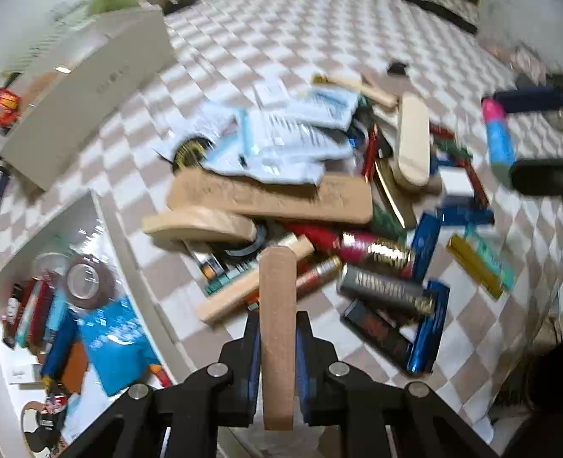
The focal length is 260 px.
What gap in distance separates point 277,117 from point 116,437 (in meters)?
0.247

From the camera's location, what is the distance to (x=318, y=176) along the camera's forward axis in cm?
20.4

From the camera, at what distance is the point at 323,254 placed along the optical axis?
0.204 m

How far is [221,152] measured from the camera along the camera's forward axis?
21.5 centimetres

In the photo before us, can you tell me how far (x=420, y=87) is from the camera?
12.08 inches

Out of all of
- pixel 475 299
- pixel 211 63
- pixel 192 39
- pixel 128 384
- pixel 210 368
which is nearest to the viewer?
pixel 210 368

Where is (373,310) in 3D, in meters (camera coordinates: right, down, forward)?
(0.072, 0.062, 0.184)

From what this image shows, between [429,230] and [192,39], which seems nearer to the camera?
[429,230]

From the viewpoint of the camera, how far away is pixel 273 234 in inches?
8.34

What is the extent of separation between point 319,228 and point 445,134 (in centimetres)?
21.8

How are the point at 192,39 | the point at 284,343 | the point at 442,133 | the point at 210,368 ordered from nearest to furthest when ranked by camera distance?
the point at 210,368 < the point at 284,343 < the point at 442,133 < the point at 192,39

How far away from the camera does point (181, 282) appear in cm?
20.3

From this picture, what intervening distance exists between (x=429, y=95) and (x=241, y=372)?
0.405m

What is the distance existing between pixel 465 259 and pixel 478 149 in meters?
0.176

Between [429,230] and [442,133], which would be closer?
[429,230]

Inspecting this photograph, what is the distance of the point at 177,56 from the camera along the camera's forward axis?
1.158 feet

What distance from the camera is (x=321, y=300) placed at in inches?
7.77

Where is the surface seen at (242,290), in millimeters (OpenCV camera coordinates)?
(-28, 43, 178)

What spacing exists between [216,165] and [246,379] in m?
0.174

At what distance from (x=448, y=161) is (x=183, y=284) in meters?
0.304

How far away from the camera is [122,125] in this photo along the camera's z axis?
0.294 meters

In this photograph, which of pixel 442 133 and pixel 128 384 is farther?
pixel 442 133

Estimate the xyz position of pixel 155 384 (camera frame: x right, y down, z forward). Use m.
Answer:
(-0.099, 0.120, 0.158)
